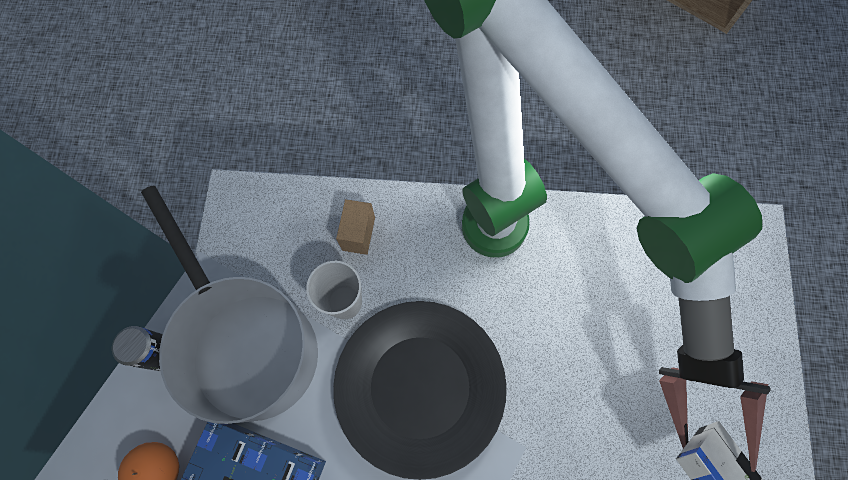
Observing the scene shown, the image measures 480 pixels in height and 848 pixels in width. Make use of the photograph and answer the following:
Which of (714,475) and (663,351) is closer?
(714,475)

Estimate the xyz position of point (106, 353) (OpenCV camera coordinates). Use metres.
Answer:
(-0.702, 0.251, 1.286)

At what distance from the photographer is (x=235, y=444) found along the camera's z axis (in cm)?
81.2

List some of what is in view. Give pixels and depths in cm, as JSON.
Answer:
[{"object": "pot", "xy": [232, 342], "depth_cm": 91.2}, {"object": "box", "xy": [356, 227], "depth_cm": 90.1}]

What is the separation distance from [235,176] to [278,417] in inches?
16.18

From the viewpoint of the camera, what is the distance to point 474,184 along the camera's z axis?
0.811m

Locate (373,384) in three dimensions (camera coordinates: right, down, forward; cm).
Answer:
(-7.7, 22.1, 89.0)

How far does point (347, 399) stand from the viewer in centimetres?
87.5

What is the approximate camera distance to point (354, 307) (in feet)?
2.771

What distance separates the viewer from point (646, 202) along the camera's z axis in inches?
23.26

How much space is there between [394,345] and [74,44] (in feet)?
6.233

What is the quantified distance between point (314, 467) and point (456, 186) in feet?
1.616

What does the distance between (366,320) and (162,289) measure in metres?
0.861

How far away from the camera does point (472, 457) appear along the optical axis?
845 mm

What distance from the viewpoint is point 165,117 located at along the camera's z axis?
1.996 metres

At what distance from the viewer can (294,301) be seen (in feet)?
3.071

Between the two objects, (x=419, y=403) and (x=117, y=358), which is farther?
(x=419, y=403)

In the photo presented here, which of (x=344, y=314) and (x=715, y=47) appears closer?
(x=344, y=314)
